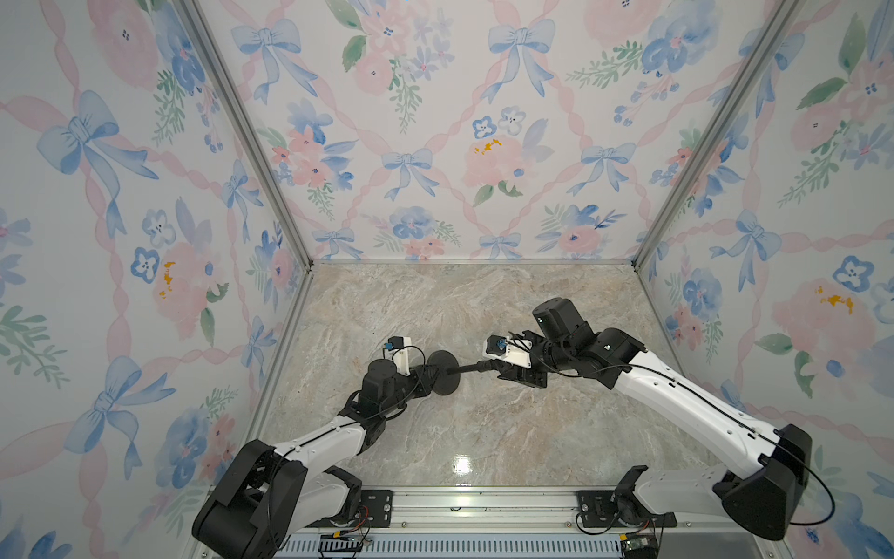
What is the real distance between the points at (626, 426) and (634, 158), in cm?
72.3
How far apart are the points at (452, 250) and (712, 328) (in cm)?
79.8
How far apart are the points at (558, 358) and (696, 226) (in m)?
0.700
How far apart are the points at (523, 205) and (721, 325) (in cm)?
62.6
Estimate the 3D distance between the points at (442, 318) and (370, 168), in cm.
48.5
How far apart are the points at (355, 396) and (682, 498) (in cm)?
59.1
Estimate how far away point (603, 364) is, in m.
0.515
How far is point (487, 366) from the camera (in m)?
0.761
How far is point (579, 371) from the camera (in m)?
0.561
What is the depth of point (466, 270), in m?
1.217
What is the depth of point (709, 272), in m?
0.934
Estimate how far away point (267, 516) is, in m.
0.412
